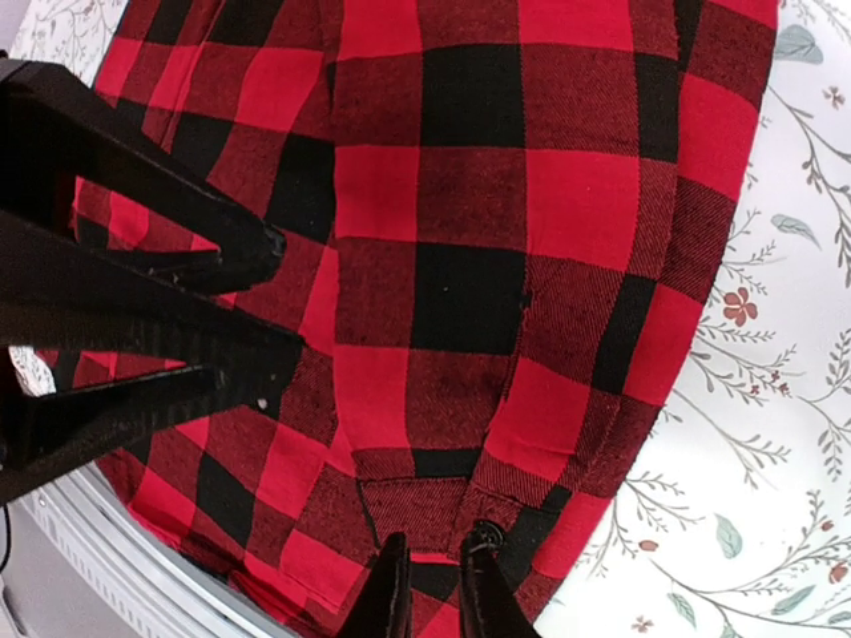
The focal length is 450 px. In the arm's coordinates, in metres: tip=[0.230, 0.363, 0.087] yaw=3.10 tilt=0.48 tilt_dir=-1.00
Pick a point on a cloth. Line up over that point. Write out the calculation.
Cloth: at (462, 392)
Spot straight below the gripper: (480, 463)
Error right in the picture ≈ -0.007 m
Error up in the picture ≈ 0.024 m
Picture right, in the arm's axes = (cos(yaw), sin(yaw)) = (cos(3.10), sin(3.10)) = (-0.999, 0.042)
Picture up, in the arm's axes = (-sin(yaw), cos(yaw)) = (-0.042, -0.999)
Move = error right × picture right + error up × picture up = -0.007 × (-0.999, 0.042) + 0.024 × (-0.042, -0.999) = (0.006, -0.024) m
New position = tip + move = (0.230, 0.363) + (0.006, -0.024) = (0.236, 0.339) m
Distance to move = √(0.006² + (-0.024)²) = 0.025 m
Lined up already (within 0.02 m)? 0.025 ≥ 0.02, so no
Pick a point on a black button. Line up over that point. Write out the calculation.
Black button: at (488, 532)
Spot straight below the gripper: (480, 463)
Error right in the picture ≈ 0.002 m
Error up in the picture ≈ -0.028 m
Picture right, in the arm's axes = (cos(yaw), sin(yaw)) = (cos(3.10), sin(3.10)) = (-0.999, 0.042)
Picture up, in the arm's axes = (-sin(yaw), cos(yaw)) = (-0.042, -0.999)
Move = error right × picture right + error up × picture up = 0.002 × (-0.999, 0.042) + (-0.028) × (-0.042, -0.999) = (-0.001, 0.028) m
New position = tip + move = (0.230, 0.363) + (-0.001, 0.028) = (0.229, 0.391) m
Distance to move = √((-0.001)² + 0.028²) = 0.028 m
Lined up already (within 0.02 m)? 0.028 ≥ 0.02, so no
